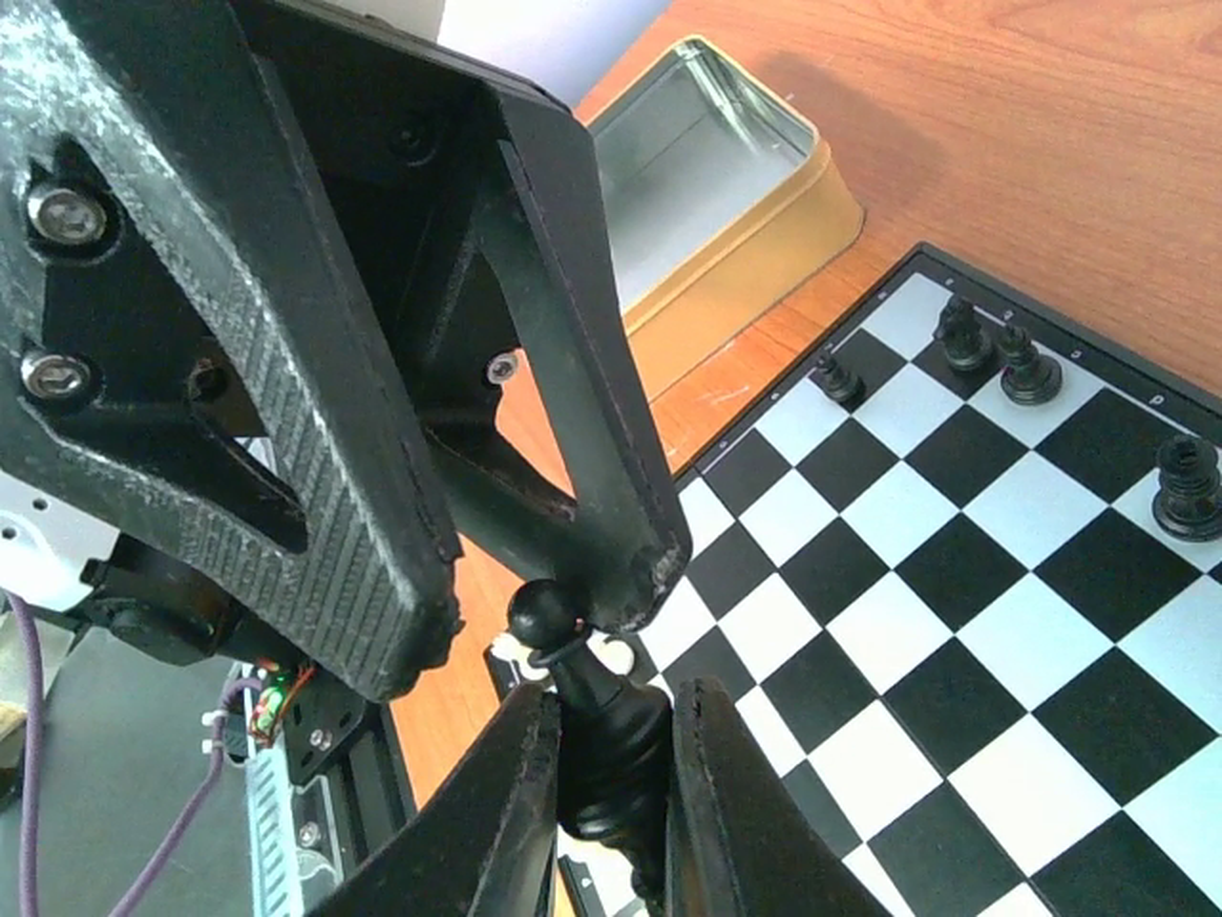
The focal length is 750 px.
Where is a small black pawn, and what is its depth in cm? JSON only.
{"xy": [1033, 373], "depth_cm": 25.5}
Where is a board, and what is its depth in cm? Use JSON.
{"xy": [944, 610], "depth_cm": 25.0}
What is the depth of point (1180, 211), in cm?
28.1
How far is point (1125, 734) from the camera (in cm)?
20.6
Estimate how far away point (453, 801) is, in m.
0.061
